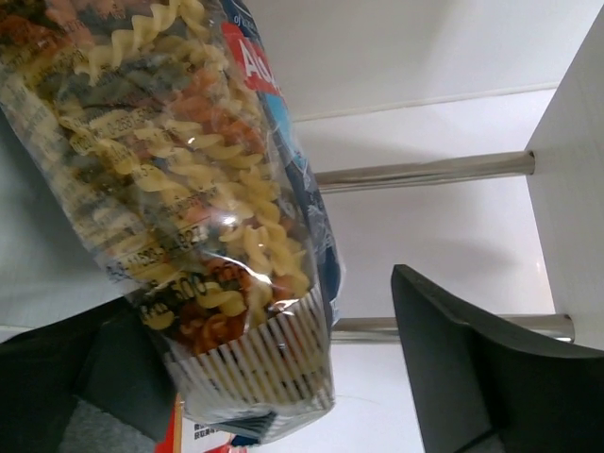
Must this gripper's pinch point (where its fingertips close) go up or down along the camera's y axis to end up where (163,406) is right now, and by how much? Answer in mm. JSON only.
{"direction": "down", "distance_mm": 37}

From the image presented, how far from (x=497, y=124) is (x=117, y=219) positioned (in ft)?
1.533

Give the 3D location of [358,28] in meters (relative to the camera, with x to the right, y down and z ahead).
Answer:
(0.043, -0.176, 0.333)

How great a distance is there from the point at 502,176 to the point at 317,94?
224 millimetres

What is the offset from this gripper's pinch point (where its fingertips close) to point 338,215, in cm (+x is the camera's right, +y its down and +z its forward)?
(4.1, -2.9, 31.4)

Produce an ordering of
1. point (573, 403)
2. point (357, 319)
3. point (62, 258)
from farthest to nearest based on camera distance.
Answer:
point (357, 319), point (62, 258), point (573, 403)

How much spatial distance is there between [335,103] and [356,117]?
40 millimetres

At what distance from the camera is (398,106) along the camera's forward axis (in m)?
0.470

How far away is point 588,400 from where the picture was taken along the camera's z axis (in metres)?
0.049

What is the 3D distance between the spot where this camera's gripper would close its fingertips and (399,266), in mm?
41

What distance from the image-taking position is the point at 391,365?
1.392 feet

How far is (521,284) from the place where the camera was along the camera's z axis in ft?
1.341

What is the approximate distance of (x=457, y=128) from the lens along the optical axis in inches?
18.00

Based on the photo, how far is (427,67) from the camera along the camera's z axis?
0.393 m

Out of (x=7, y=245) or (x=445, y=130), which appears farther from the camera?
(x=445, y=130)

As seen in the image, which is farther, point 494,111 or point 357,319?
point 494,111

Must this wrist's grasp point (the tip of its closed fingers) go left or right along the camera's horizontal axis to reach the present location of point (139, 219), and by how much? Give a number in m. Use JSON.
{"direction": "left", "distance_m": 0.034}

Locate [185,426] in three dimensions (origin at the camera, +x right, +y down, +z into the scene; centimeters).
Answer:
(-6.5, 10.6, 19.1)

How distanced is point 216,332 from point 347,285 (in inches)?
14.55

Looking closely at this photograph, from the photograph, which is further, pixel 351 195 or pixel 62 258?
pixel 351 195

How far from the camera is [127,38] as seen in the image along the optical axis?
8.7 cm

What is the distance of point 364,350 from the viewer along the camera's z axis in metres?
0.433

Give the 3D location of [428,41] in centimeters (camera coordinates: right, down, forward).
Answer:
(11.4, -17.5, 35.3)

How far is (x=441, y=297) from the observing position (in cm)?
10.4

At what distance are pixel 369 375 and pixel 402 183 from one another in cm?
22.3

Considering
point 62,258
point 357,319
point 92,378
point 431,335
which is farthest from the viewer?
point 357,319

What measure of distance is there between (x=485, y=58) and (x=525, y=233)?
7.71 inches
